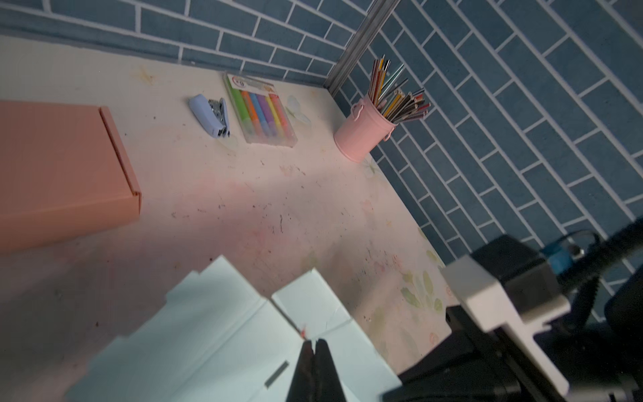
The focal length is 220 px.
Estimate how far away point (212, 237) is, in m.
0.274
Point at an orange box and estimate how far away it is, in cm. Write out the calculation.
Position in the image: (70, 191)
Edges: (70, 105), (70, 237)
Apparent size = 237 − 105 = 132 px
Actual size ≈ 11.7 cm
Depth = focal length × actual size ÷ apparent size = 220 × 11.7 ÷ 132 = 19.5 cm
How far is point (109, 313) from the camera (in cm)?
19.5
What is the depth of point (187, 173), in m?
0.294
